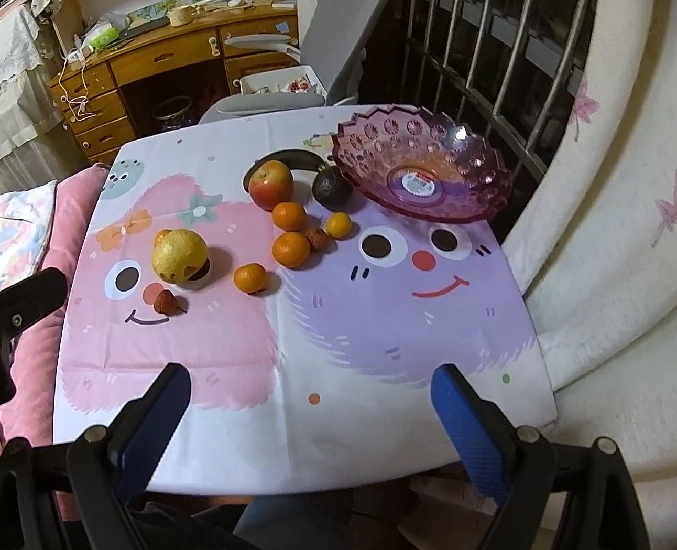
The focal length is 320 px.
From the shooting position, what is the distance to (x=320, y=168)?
484 millimetres

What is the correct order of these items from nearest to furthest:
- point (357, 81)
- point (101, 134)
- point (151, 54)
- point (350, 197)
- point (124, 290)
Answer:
point (124, 290) < point (350, 197) < point (357, 81) < point (151, 54) < point (101, 134)

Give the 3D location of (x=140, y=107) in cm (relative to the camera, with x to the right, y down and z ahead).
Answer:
(-96.5, -84.4, 121.2)

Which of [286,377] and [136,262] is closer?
[286,377]

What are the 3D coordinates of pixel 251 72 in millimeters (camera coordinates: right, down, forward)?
(-347, -857, 1121)

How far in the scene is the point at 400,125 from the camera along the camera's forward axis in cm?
50.8

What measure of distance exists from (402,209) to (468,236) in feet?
0.45

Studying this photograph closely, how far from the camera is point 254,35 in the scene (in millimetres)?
863

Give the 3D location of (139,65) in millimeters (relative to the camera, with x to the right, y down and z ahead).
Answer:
(-796, -876, 919)

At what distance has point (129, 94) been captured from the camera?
1066mm

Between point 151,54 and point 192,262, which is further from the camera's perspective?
point 151,54

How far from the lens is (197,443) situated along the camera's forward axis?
28.8 centimetres

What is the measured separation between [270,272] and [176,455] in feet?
0.83

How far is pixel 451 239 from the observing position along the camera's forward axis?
1.437 feet

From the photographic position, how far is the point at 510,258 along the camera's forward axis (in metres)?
0.42

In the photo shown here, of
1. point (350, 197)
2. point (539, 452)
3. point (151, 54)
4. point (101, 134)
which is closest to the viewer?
point (539, 452)

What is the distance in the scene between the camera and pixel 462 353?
35.4cm

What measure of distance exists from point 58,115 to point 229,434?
166.8cm

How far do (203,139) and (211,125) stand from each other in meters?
0.05

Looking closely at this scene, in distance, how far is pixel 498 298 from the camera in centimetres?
39.3

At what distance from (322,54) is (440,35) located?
345 millimetres

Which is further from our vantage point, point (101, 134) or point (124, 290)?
point (101, 134)

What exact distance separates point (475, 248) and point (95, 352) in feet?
1.80
